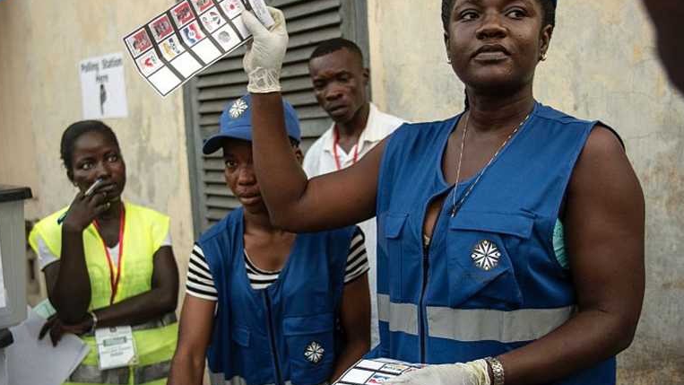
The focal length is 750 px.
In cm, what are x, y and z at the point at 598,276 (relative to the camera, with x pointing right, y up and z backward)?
(45, -15, -130)

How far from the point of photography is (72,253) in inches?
94.0

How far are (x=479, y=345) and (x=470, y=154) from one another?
14.6 inches

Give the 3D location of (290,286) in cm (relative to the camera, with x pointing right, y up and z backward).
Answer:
(-13, -23, -186)

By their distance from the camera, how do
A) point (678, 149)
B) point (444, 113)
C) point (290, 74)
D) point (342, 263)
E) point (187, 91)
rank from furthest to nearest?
1. point (187, 91)
2. point (290, 74)
3. point (444, 113)
4. point (678, 149)
5. point (342, 263)

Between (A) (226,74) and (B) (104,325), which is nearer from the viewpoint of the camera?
(B) (104,325)

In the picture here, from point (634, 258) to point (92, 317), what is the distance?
175cm

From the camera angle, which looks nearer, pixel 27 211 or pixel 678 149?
pixel 678 149

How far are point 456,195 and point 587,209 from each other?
9.4 inches

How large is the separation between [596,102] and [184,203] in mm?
2859

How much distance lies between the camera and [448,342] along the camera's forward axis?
1391 millimetres

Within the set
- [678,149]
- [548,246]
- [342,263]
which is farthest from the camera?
[678,149]

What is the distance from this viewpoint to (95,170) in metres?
2.54

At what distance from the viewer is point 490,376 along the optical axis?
1309 mm

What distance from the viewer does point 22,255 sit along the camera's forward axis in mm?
2062

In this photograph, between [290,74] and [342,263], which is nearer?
[342,263]

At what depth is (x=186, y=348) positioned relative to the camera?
184 centimetres

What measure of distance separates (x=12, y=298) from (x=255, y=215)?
720 millimetres

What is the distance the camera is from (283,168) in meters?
1.65

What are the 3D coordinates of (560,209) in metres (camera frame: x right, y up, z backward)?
(0.38, -0.03, -1.31)

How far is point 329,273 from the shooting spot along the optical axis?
6.29 feet

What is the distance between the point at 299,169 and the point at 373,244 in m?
1.23

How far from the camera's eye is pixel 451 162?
1505 mm
